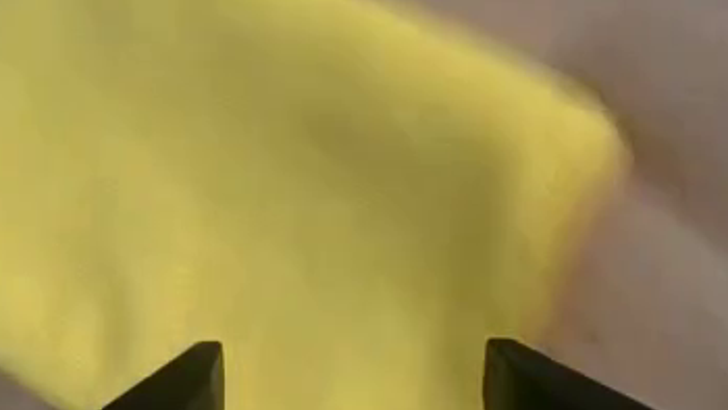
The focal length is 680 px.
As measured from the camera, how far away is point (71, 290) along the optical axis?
0.22 metres

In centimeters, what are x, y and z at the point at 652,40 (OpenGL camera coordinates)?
(6.7, 3.8, -16.8)

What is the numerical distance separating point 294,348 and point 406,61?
84mm

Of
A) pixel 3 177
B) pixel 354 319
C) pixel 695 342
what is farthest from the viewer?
pixel 3 177

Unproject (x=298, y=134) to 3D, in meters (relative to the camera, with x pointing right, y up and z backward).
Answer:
(-0.019, 0.019, -0.191)

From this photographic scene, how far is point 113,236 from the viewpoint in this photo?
0.21 meters

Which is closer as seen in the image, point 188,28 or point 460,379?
point 460,379

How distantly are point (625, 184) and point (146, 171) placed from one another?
13.7cm

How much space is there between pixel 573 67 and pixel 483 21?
0.084ft

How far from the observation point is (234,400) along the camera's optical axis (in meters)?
0.20

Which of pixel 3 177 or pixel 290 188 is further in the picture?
pixel 3 177

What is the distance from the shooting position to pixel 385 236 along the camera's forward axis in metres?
0.18

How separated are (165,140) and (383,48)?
0.244ft

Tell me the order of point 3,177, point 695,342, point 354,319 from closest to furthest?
1. point 695,342
2. point 354,319
3. point 3,177

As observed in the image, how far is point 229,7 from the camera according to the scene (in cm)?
19.5

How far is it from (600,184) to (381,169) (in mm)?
53

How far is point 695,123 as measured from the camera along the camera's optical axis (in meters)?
0.16

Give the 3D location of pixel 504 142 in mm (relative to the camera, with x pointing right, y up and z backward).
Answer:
(33, 15, -169)

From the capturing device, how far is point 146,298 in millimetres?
209

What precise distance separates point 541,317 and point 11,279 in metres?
0.18

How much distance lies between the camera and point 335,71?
0.18 m

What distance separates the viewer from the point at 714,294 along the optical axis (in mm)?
161
